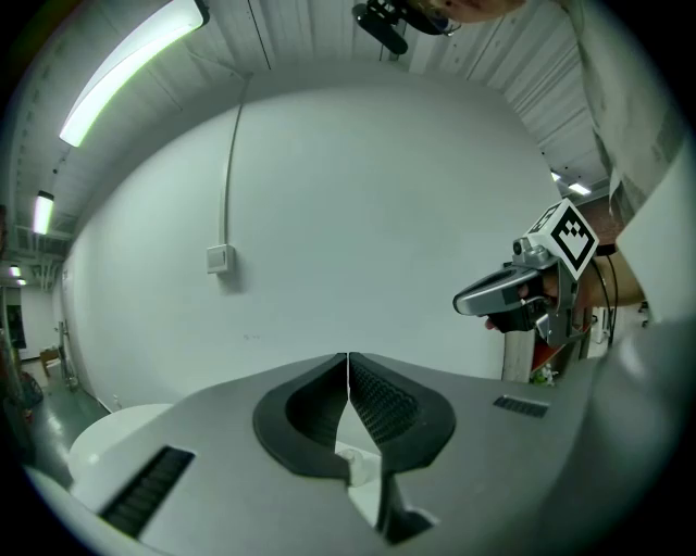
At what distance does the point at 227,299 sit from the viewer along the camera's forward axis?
0.484 metres

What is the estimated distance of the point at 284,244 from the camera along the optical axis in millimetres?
495

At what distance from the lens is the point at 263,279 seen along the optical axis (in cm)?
49.0

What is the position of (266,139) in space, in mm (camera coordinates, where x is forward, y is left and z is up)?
(508, 329, 556)

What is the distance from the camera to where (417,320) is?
491mm

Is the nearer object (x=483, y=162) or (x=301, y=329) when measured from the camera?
(x=301, y=329)

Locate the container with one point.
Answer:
(356, 466)

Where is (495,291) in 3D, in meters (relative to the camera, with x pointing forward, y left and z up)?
(0.147, -0.163, -0.017)

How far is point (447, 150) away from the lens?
52.8cm

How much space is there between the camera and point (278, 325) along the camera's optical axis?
48.6 cm

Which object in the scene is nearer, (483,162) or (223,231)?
(223,231)

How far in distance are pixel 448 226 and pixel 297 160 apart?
58.7cm

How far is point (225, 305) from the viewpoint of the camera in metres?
0.483

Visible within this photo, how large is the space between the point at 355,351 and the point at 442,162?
2.540 ft

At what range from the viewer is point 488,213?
51.9 centimetres

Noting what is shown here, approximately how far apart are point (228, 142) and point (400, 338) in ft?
3.421

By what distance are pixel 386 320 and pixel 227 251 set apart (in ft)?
1.801
